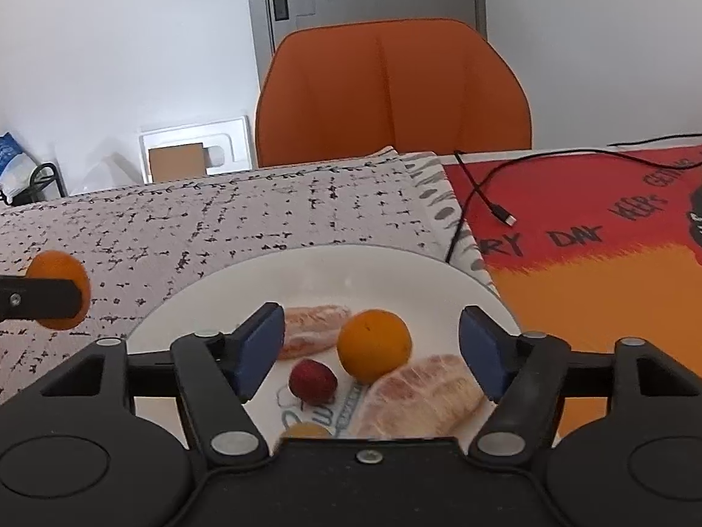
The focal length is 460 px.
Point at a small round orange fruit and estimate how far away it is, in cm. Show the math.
Position in the image: (374, 344)
Edges: (341, 362), (405, 324)
Span in pixels = √((405 − 341)² + (362 − 324)²) = 74 px
Actual span ≈ 3.7 cm
Distance = focal length × actual span ÷ span in pixels = 460 × 3.7 ÷ 74 = 23.0 cm
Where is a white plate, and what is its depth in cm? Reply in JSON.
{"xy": [422, 290], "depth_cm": 25.5}
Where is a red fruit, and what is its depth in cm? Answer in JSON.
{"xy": [311, 380], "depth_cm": 20.3}
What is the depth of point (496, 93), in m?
0.75
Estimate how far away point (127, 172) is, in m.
1.70
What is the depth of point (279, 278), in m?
0.28
